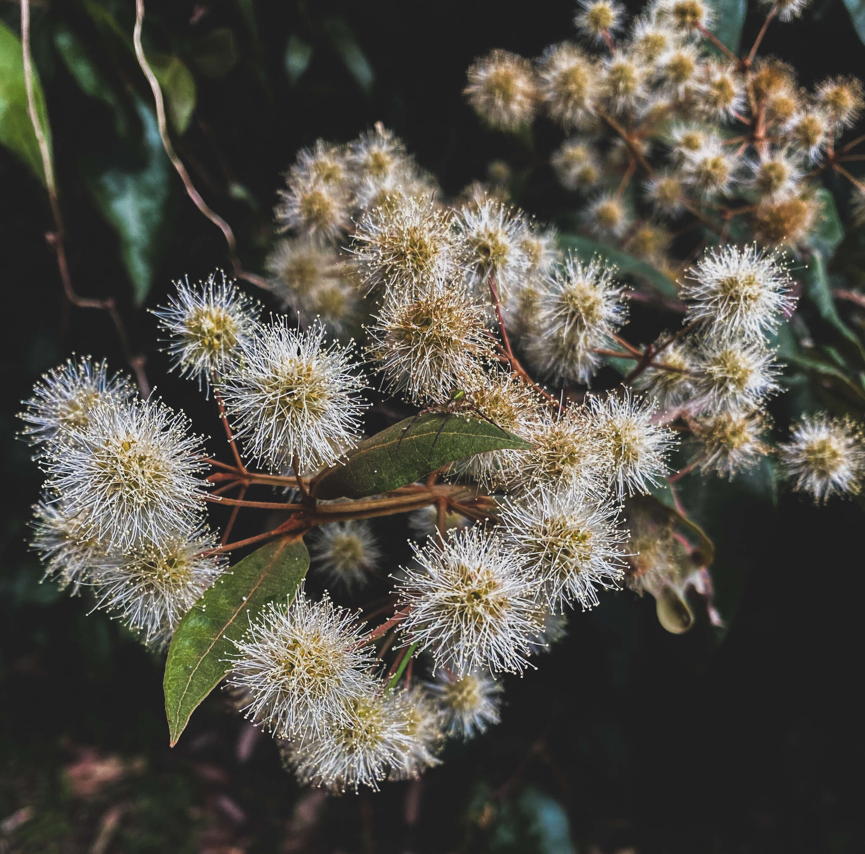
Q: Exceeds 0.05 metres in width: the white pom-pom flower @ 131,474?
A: nope
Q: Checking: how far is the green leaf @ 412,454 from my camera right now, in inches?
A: approx. 4.1 inches
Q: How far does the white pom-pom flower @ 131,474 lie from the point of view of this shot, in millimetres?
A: approx. 109 millimetres
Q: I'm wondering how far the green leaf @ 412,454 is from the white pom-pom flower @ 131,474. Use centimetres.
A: approx. 3.4 centimetres
